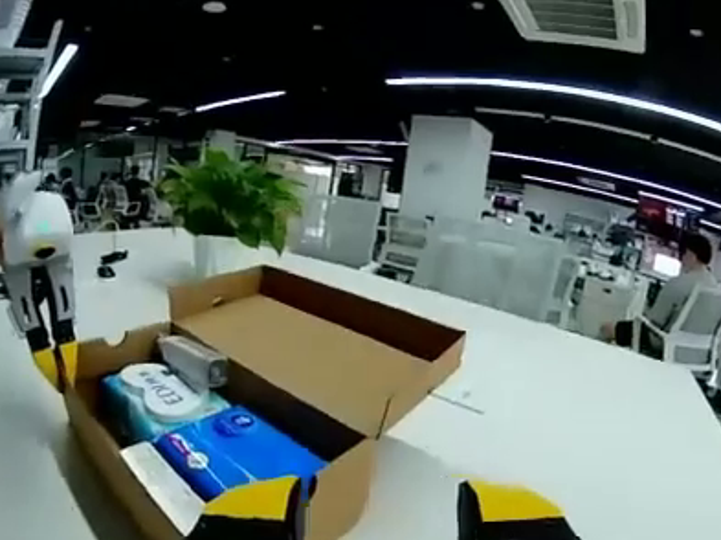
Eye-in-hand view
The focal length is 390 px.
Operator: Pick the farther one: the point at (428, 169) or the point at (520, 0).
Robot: The point at (428, 169) sits farther back.
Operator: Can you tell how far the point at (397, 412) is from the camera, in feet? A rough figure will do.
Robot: Its depth is about 1 foot.
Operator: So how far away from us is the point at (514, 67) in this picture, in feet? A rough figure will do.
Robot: Maybe 10 feet.
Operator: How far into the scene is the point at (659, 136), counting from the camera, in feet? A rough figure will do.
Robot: About 12 feet from the camera.
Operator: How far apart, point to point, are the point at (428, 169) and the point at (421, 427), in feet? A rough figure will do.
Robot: About 17 feet.
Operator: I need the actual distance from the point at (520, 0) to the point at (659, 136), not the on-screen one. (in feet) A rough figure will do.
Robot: I get 11 feet.
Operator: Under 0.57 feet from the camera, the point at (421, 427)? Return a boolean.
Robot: false
